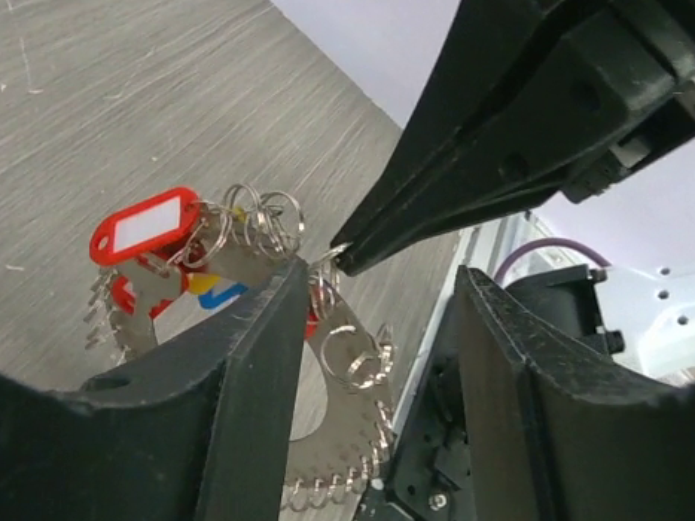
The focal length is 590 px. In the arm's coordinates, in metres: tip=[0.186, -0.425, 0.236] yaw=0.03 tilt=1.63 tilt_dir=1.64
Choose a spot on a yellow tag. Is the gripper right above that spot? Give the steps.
Yellow tag: pixel (200, 283)
Where the gripper would land: (103, 495)
Error right in the image ≈ -0.020 m (measured in the arm's xy plane; from this camera angle, the point appears right of the landing spot)
Error up in the image ≈ 0.038 m
Image right, in the arm's axes = (cos(yaw), sin(yaw)) = (cos(0.03), sin(0.03)) = (1.000, 0.030)
Image up, in the arm's axes = (-sin(yaw), cos(yaw)) = (-0.030, 1.000)
Move = error right × image right + error up × image up = -0.020 × (1.000, 0.030) + 0.038 × (-0.030, 1.000) = (-0.021, 0.037) m
Target = tip + move = (0.186, -0.425) + (-0.021, 0.037) = (0.165, -0.388) m
Length of the move = √((-0.021)² + 0.037²) = 0.043 m
Lined up (within 0.02 m)? 0.043 ≥ 0.02, so no
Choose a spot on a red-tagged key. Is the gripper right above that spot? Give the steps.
Red-tagged key: pixel (157, 224)
Where the gripper would land: (103, 495)
Error right in the image ≈ -0.043 m (measured in the arm's xy plane; from this camera angle, the point appears right of the landing spot)
Error up in the image ≈ 0.048 m
Image right, in the arm's axes = (cos(yaw), sin(yaw)) = (cos(0.03), sin(0.03)) = (1.000, 0.030)
Image up, in the arm's axes = (-sin(yaw), cos(yaw)) = (-0.030, 1.000)
Move = error right × image right + error up × image up = -0.043 × (1.000, 0.030) + 0.048 × (-0.030, 1.000) = (-0.044, 0.047) m
Target = tip + move = (0.186, -0.425) + (-0.044, 0.047) = (0.142, -0.378) m
Length of the move = √((-0.044)² + 0.047²) = 0.064 m
Lined up (within 0.02 m)? 0.064 ≥ 0.02, so no
